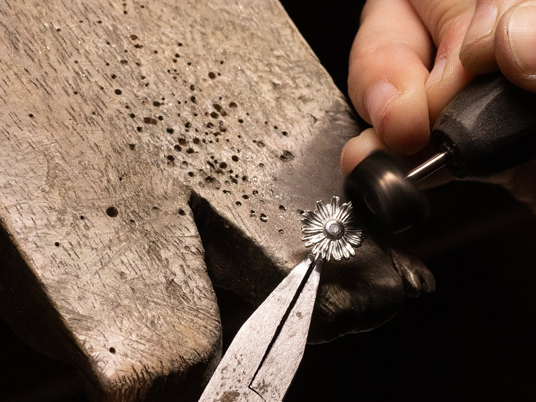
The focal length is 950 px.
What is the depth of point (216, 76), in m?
0.22
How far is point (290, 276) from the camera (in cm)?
19.7
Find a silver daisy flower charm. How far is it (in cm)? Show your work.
Position in the image: (331, 230)
Edges: (316, 201), (349, 258)
Apparent size = √((349 − 316)² + (258 − 201)²) = 66 px
True size ≈ 1.4 cm
Depth = focal length × true size ÷ apparent size = 950 × 1.4 ÷ 66 = 20.2 cm
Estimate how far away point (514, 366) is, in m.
0.27
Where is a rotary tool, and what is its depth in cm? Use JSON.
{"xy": [474, 146], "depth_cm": 18.5}
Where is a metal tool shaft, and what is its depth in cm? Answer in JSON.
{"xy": [429, 167], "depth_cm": 19.3}
